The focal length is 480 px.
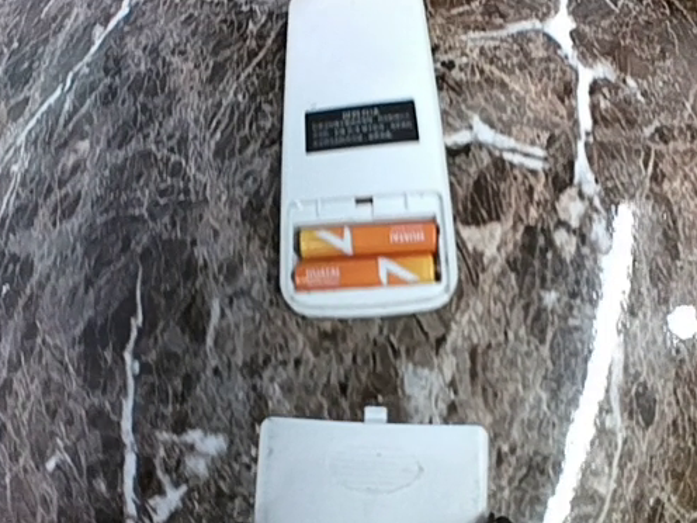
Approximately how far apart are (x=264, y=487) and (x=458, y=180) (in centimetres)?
11.8

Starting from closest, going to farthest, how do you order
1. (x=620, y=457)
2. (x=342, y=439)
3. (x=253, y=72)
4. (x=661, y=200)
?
(x=342, y=439)
(x=620, y=457)
(x=661, y=200)
(x=253, y=72)

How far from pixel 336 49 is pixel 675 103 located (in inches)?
5.45

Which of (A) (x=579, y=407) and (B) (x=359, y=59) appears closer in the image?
(A) (x=579, y=407)

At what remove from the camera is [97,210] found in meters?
0.183

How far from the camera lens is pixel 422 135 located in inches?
5.91

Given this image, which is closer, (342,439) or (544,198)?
(342,439)

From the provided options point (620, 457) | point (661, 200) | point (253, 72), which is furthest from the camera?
point (253, 72)

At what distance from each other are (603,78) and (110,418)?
0.233m

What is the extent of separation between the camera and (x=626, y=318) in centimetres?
14.2

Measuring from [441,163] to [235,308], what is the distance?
0.084m

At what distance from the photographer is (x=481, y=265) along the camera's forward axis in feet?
0.507

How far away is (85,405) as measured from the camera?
0.162 metres

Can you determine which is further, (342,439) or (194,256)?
(194,256)

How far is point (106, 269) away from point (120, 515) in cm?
9.5

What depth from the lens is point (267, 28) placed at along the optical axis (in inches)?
7.71

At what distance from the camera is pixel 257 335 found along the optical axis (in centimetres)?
15.9

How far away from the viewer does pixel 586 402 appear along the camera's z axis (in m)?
0.137

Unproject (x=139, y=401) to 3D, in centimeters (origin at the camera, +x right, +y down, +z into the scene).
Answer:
(-7.6, 5.0, 15.9)

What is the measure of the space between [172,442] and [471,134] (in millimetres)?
153

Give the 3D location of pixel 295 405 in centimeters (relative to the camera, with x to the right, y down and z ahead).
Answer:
(-1.7, 4.7, 15.1)

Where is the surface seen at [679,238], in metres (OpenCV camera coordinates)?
(0.120, -0.010, 0.146)

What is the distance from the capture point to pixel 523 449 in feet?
0.449
